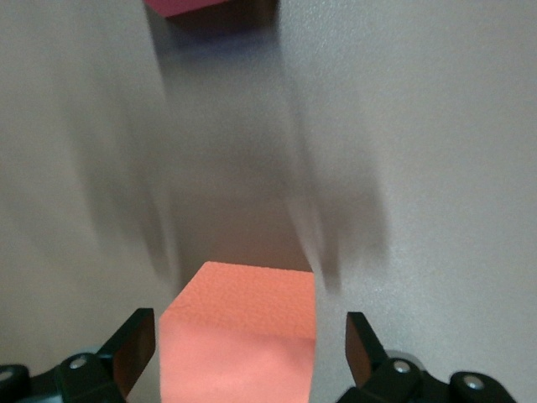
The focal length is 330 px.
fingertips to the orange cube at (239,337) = 1.8 inches
